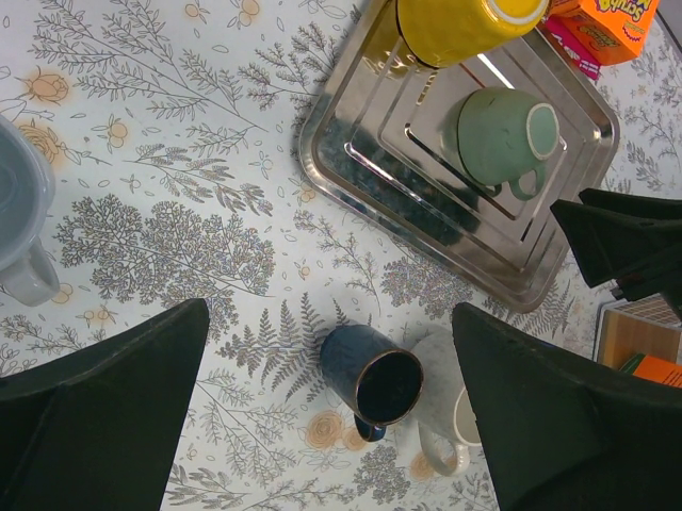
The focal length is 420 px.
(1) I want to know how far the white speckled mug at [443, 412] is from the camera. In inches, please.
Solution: 14.0
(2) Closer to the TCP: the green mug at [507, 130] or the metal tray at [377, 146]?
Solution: metal tray
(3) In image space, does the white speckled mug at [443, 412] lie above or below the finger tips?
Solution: below
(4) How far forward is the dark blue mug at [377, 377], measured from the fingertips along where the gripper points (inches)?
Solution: 2.9
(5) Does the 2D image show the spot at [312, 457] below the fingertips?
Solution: yes
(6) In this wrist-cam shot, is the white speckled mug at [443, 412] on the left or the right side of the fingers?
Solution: right
